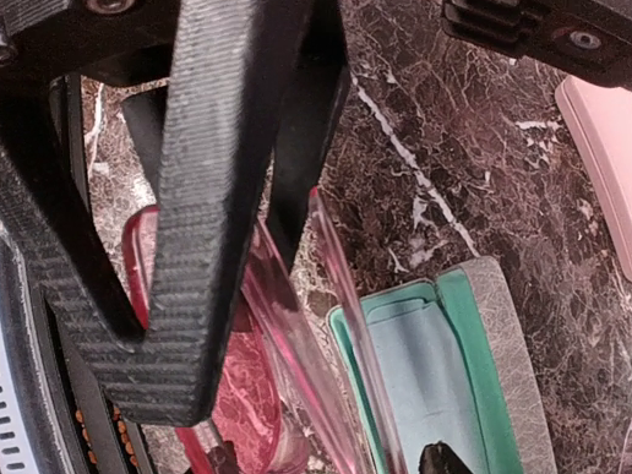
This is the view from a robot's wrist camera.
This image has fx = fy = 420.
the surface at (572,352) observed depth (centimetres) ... 23.9
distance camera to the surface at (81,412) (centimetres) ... 22.4
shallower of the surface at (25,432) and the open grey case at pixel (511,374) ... open grey case at pixel (511,374)
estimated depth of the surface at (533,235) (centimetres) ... 25.5
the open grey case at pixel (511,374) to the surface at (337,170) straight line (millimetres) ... 158
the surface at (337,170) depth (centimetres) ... 26.0
